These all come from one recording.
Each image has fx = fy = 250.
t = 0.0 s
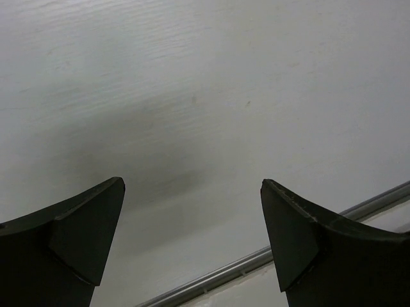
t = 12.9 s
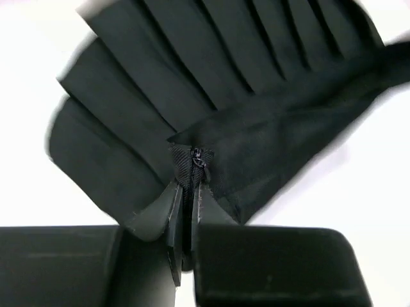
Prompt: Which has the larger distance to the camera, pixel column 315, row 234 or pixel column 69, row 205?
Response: pixel column 69, row 205

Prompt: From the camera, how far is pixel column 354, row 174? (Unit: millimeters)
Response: ~387 millimeters

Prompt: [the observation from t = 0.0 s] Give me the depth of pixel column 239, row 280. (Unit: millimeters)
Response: ~313 millimeters

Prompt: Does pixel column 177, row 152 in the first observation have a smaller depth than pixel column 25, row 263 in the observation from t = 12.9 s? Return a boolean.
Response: false

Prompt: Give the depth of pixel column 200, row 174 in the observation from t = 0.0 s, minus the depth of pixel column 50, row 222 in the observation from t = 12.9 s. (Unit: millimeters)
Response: -77 millimeters

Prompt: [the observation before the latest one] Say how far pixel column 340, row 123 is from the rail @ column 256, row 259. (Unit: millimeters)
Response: ~189 millimeters

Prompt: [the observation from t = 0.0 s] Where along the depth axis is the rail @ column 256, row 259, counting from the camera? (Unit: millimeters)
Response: ~313 millimeters

